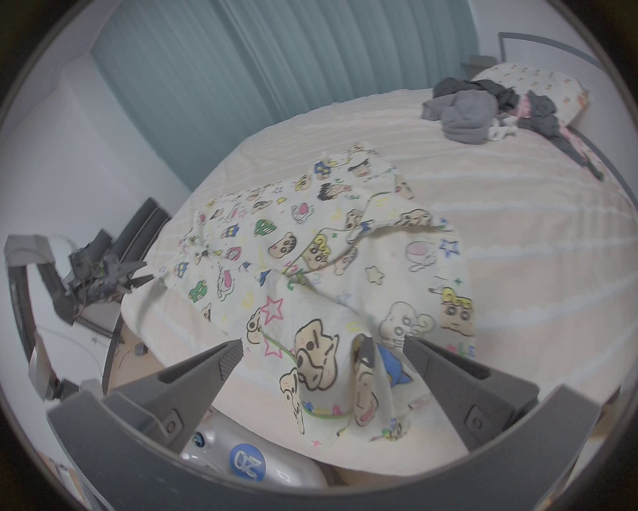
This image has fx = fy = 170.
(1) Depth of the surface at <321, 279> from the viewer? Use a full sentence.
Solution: The distance from the camera to the surface at <321, 279> is 0.198 m.
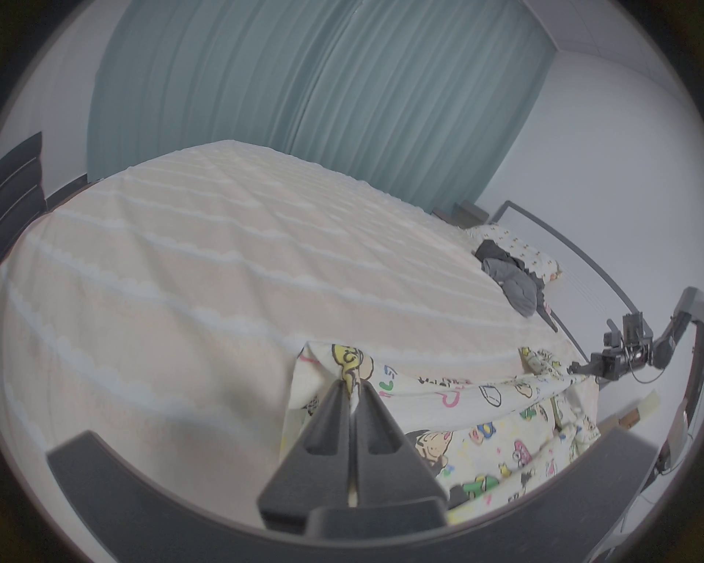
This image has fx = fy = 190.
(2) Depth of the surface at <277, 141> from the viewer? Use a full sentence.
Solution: The distance from the camera to the surface at <277, 141> is 0.950 m.
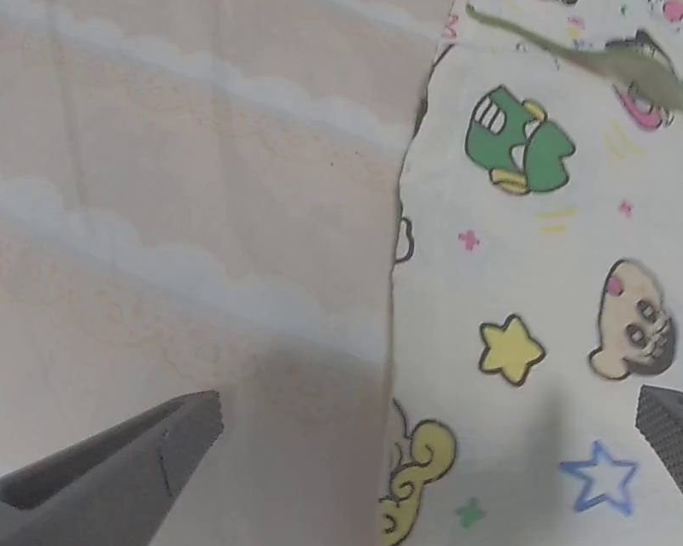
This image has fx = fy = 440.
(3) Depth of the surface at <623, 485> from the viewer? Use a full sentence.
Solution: The distance from the camera to the surface at <623, 485> is 0.119 m.
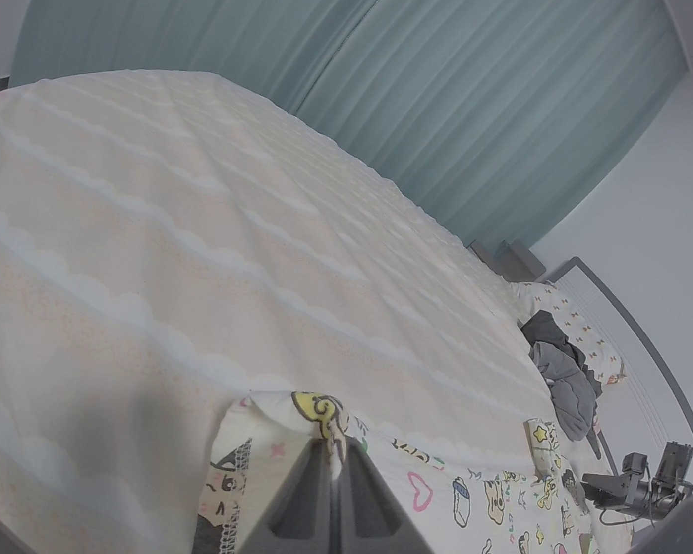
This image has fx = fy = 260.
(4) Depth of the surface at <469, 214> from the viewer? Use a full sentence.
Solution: The distance from the camera to the surface at <469, 214> is 1.420 m.
